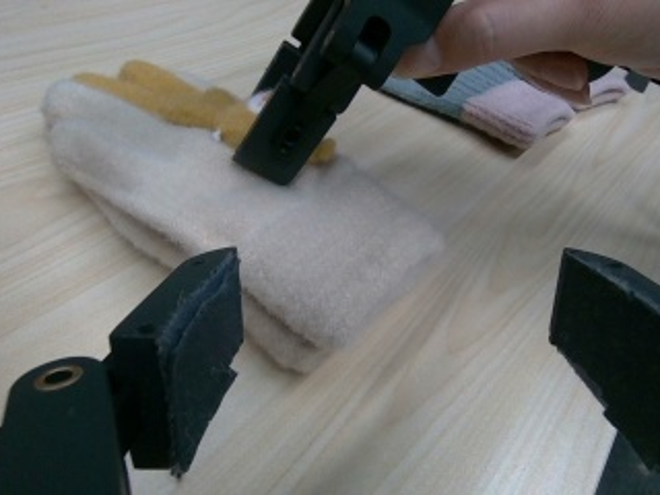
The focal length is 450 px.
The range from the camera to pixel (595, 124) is 0.329 m.
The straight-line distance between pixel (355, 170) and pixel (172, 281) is 0.131 m.
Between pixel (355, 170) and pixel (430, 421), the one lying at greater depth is pixel (355, 170).
